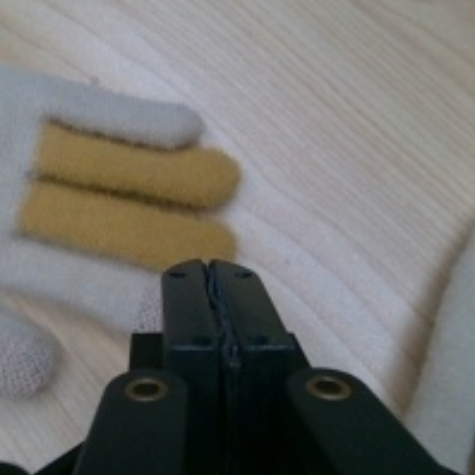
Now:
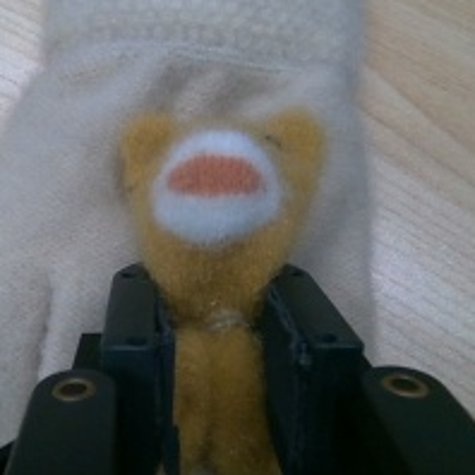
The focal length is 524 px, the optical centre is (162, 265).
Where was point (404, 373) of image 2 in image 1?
on the gripper
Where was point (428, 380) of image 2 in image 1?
on the gripper
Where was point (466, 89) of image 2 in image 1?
out of view
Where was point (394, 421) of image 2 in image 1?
on the gripper
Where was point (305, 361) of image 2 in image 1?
on the gripper
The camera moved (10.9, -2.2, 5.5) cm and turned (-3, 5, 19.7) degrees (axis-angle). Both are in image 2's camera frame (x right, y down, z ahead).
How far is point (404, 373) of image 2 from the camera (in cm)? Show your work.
Same point in image 1: it moves with the camera, so can't triangulate
Depth ≈ 7.1 cm
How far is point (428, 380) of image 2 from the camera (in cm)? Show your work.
Same point in image 1: it moves with the camera, so can't triangulate
Depth ≈ 6.9 cm
